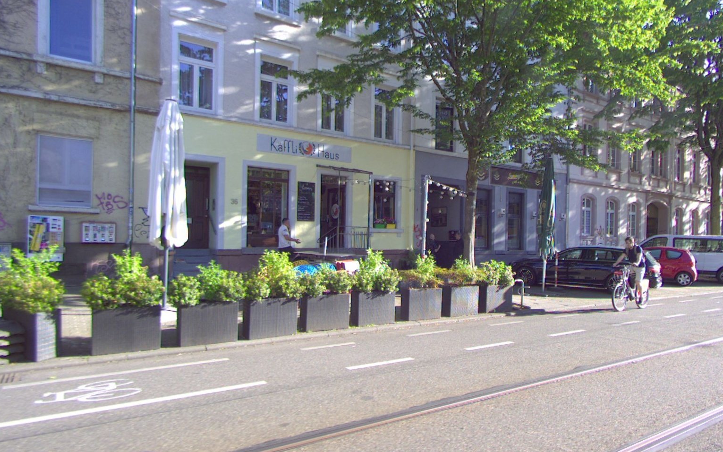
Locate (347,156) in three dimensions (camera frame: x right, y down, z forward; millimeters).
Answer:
(-470, -2290, 16005)

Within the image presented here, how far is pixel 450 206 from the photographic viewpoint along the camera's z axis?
63.2ft

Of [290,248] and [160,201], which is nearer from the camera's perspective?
[160,201]

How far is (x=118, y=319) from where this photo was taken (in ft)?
21.1

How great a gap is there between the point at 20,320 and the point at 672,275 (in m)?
20.3

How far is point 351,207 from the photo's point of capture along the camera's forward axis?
16100mm

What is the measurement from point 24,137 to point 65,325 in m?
6.01

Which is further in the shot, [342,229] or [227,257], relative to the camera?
[342,229]

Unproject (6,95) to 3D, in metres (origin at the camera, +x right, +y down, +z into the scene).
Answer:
(-8.10, -2.86, 11.14)

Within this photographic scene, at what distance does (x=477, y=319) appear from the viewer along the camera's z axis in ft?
29.6

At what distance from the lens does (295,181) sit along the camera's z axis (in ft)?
49.3

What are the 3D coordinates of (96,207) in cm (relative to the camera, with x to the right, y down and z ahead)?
(-665, -43, 1205)

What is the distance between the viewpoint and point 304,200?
1512cm

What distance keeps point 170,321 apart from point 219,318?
154 cm

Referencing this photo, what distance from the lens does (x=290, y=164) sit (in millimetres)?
14874

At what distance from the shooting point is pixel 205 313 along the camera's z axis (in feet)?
23.0

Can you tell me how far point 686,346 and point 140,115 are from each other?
1292 centimetres

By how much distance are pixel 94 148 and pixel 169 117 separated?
4.63 meters

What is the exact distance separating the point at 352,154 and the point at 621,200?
17440 millimetres

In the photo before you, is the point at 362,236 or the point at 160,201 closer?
the point at 160,201

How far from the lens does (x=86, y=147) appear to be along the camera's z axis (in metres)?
12.1

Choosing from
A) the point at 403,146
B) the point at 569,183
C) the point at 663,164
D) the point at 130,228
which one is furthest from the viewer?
the point at 663,164

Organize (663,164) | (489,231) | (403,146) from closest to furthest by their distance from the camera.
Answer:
1. (403,146)
2. (489,231)
3. (663,164)
